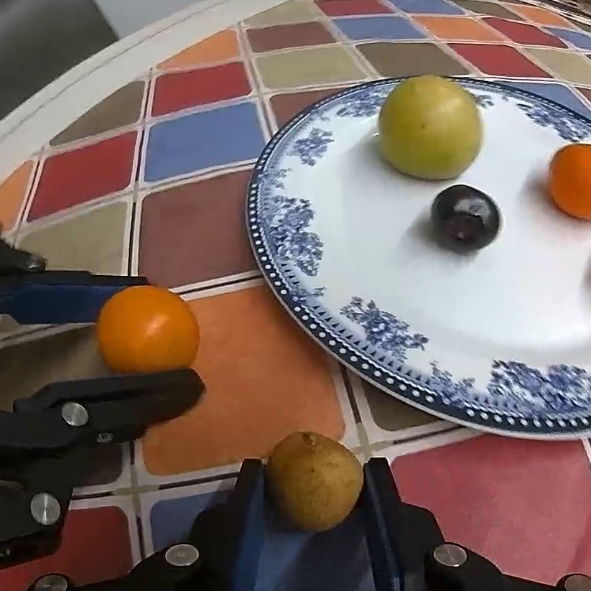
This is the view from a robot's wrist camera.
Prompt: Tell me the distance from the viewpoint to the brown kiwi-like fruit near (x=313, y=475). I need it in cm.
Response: 10.7 centimeters

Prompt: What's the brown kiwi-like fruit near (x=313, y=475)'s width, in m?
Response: 0.026 meters

